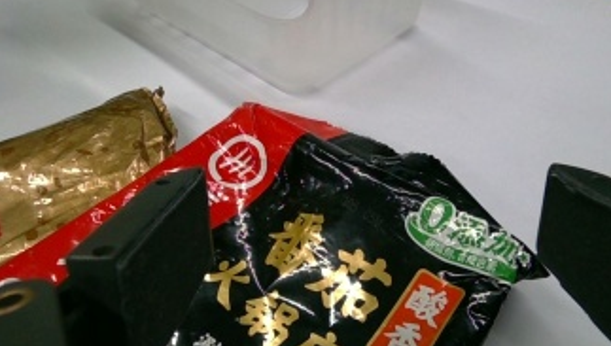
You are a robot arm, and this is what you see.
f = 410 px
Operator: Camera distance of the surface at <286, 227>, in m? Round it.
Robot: around 0.16 m
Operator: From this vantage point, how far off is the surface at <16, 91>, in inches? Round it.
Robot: around 11 in
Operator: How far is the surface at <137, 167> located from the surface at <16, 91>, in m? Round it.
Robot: around 0.16 m
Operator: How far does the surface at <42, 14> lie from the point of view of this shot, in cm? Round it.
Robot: around 36 cm
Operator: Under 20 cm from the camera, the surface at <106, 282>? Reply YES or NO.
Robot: YES
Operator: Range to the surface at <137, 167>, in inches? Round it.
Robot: around 7 in
